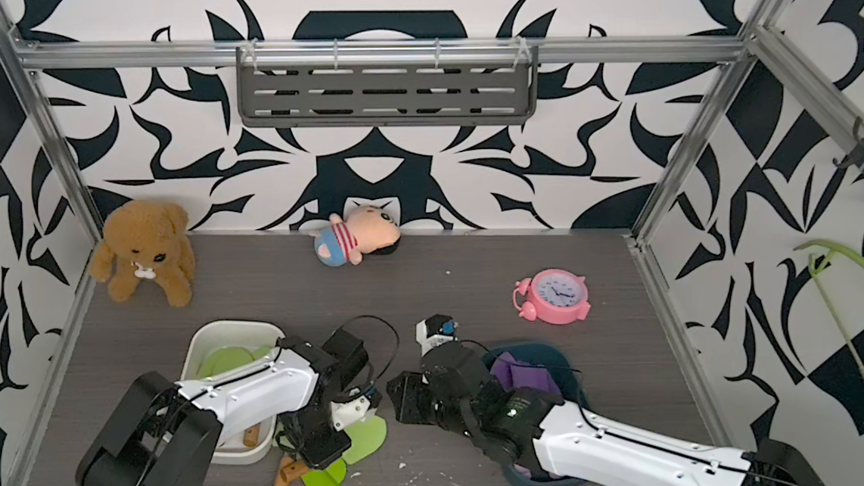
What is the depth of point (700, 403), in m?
1.009
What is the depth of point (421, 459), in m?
0.914
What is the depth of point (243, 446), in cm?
54.8
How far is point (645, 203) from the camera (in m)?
1.217
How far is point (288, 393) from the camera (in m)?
0.591
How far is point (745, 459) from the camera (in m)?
0.472
